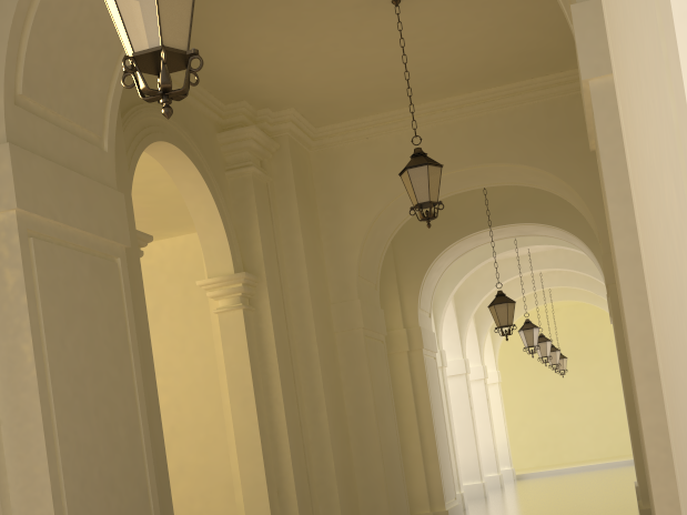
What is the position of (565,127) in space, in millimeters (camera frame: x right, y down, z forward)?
(3143, -1814, 14071)

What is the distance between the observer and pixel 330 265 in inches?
579

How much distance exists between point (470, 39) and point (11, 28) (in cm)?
707

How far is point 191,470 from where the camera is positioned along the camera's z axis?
64.4 feet

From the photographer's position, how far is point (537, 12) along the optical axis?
12006 millimetres

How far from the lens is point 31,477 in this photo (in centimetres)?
606

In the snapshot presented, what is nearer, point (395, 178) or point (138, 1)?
point (138, 1)

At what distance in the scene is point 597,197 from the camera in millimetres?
13780

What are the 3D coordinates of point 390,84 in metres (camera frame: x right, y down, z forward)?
(0.64, -2.29, 13.61)

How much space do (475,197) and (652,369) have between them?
45.5ft

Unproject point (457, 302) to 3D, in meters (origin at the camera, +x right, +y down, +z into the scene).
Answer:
(3.27, 1.29, 27.83)

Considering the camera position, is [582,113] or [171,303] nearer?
[582,113]

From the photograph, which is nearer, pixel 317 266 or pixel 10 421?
pixel 10 421

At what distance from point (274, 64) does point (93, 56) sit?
5.17 meters

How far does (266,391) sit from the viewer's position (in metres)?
12.8

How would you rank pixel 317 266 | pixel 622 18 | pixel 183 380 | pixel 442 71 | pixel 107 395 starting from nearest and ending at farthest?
pixel 622 18
pixel 107 395
pixel 442 71
pixel 317 266
pixel 183 380

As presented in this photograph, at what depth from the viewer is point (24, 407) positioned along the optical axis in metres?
6.15

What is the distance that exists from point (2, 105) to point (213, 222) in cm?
625

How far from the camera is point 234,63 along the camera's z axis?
12.3m

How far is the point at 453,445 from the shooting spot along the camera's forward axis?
23.4 meters

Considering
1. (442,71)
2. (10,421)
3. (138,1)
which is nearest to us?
(138,1)

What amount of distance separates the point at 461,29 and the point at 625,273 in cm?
746

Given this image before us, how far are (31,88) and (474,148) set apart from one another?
28.1 ft
